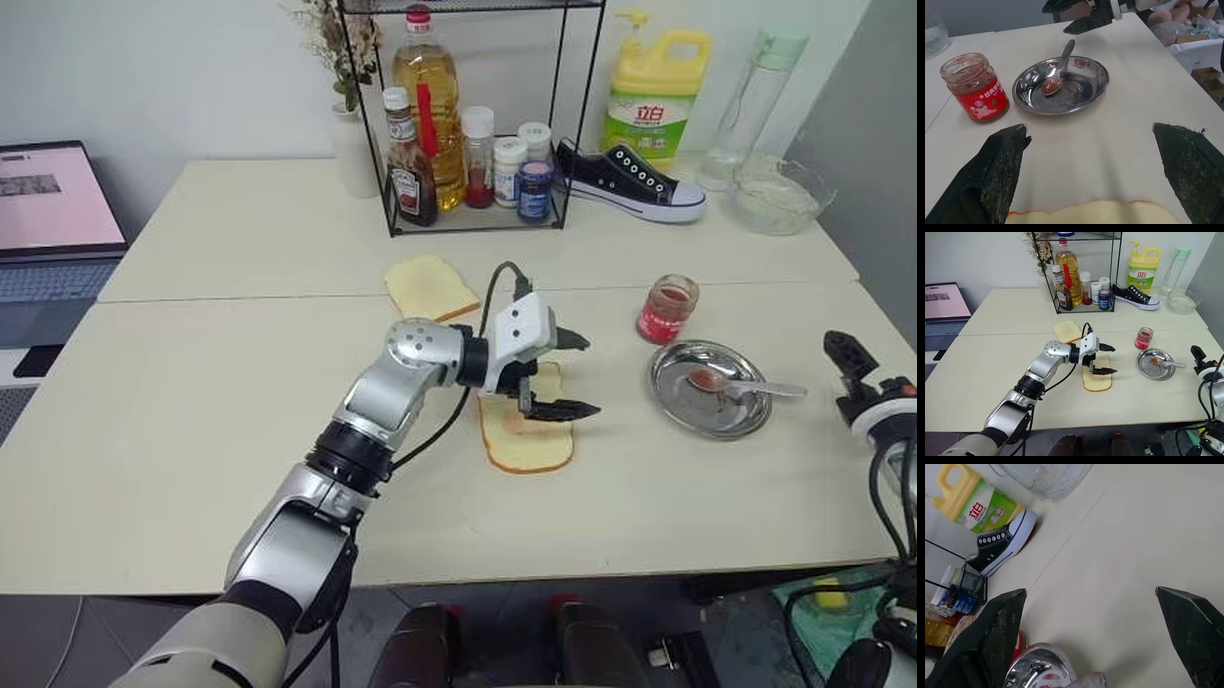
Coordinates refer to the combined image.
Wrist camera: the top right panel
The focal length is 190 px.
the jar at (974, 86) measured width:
0.057 m
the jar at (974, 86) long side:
0.090 m
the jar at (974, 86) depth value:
0.220 m
